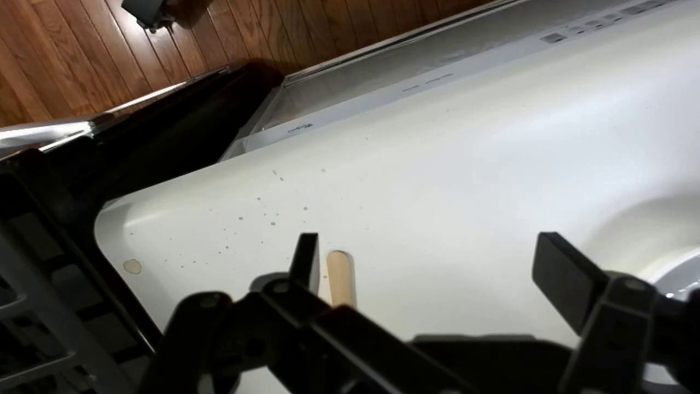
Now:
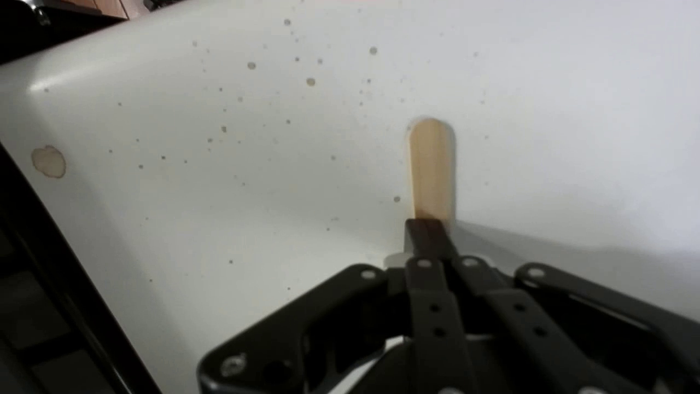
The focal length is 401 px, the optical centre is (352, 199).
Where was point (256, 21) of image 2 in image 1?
[242, 198]
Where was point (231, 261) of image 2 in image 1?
hidden
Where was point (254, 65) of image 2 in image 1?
[242, 218]
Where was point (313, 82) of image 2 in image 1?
[274, 224]
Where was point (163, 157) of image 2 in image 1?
[194, 262]
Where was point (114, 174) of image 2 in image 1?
[167, 270]
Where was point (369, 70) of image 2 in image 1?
[303, 217]
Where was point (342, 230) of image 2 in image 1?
hidden
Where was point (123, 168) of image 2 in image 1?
[173, 268]
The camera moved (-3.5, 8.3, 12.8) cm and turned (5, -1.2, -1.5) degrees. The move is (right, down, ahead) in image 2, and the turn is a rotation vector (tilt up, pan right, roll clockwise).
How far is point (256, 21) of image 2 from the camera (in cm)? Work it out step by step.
Match in image 1: (242, 198)
Lens distortion: small
Corrected for the turn = (242, 198) rotated by (-5, 1.2, 1.5) degrees = (250, 230)
Shift in y = 230 - 21 = 209 px
Pixels from centre = 230 - 199 = 31 px
Depth = (focal length × move down - pixels from centre × move ahead) / shift = (401 × 8.3 - 31 × 12.8) / 209 = (3328.3 - 396.8) / 209 = 2931.5 / 209 = 14.0 cm
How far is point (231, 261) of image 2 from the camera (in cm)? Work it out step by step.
Match in image 1: hidden, so can't triangulate
Depth ≈ 17.4 cm
